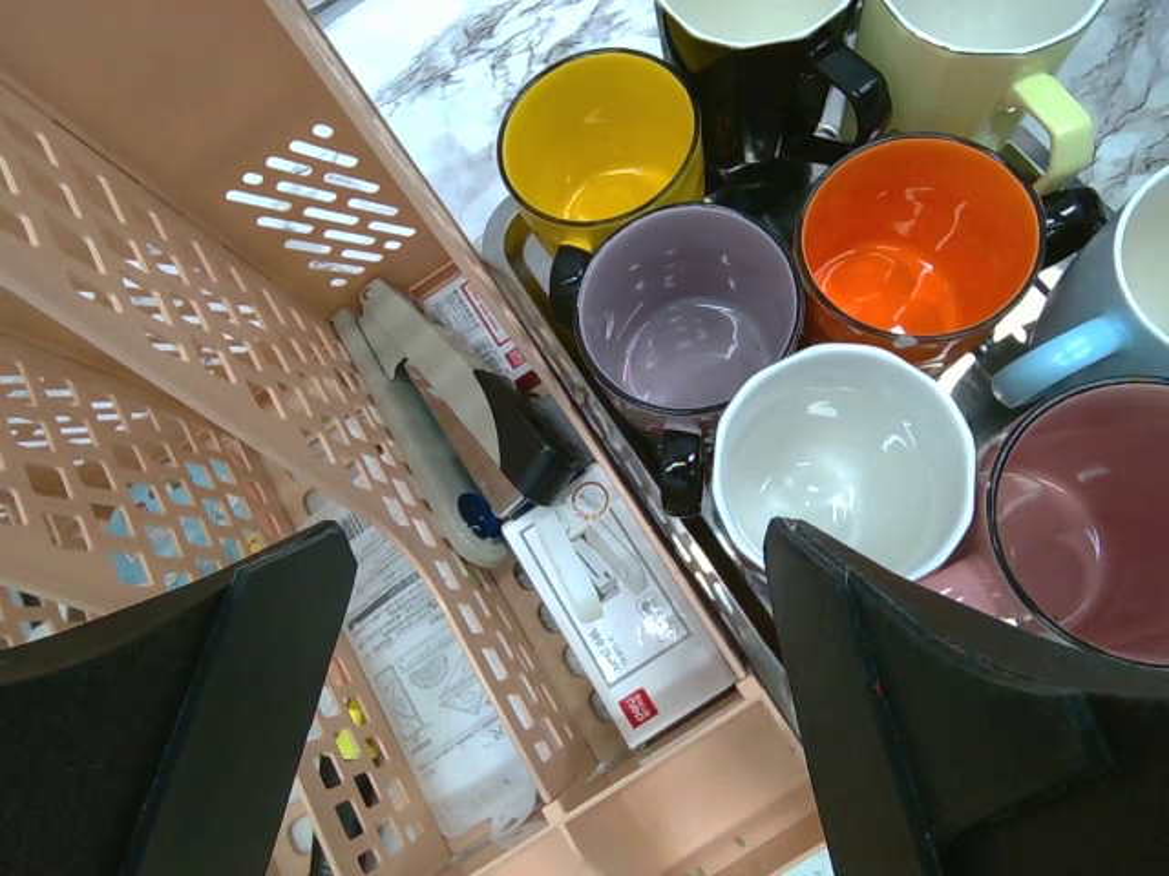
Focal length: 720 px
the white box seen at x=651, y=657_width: 5.0 centimetres.
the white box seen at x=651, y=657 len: 10.2 centimetres.
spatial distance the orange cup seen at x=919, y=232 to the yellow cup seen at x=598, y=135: 16.0 centimetres.
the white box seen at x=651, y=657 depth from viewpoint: 29.5 centimetres.
